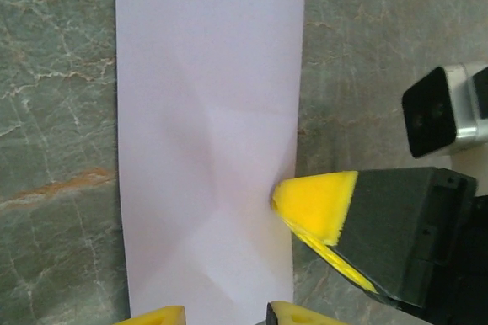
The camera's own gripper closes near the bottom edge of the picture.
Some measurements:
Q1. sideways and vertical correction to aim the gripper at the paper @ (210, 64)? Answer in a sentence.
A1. It needs 0.7cm to the left and 6.2cm up.

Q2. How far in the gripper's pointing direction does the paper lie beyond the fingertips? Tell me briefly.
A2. Roughly 7.3cm ahead of the tips.

